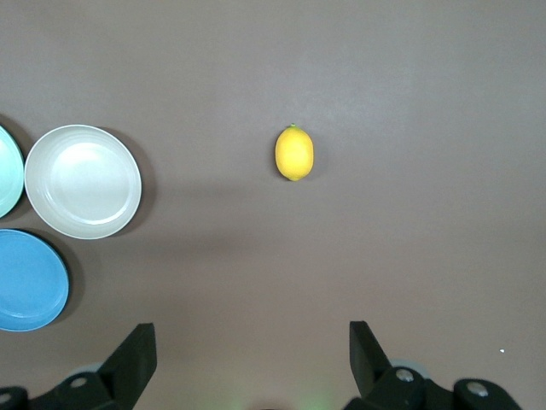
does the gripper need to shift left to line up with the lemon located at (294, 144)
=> no
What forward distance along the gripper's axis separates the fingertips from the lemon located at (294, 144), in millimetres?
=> The approach-axis offset between the TCP and the lemon located at (294, 144) is 371 millimetres.
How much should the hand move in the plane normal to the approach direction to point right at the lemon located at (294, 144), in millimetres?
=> To center the lemon located at (294, 144) on the tool axis, the gripper moves 45 millimetres right and 114 millimetres up.
